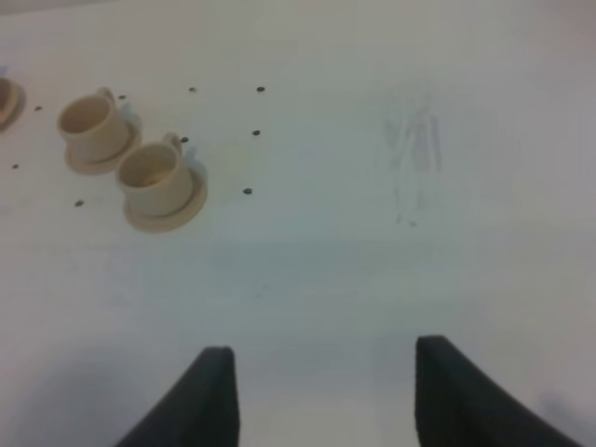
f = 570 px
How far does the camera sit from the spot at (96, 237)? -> The spot at (96, 237) is at a depth of 492 millimeters.
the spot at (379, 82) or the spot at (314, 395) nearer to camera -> Checking the spot at (379, 82) against the spot at (314, 395), the one with less depth is the spot at (314, 395).
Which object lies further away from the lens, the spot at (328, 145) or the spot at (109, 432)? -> Between the spot at (328, 145) and the spot at (109, 432), the greater distance from the camera belongs to the spot at (328, 145).
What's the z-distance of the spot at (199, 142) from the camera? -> From the viewpoint of this photo, the spot at (199, 142) is 546 millimeters away.
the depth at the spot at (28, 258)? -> The spot at (28, 258) appears at a camera distance of 490 millimeters.
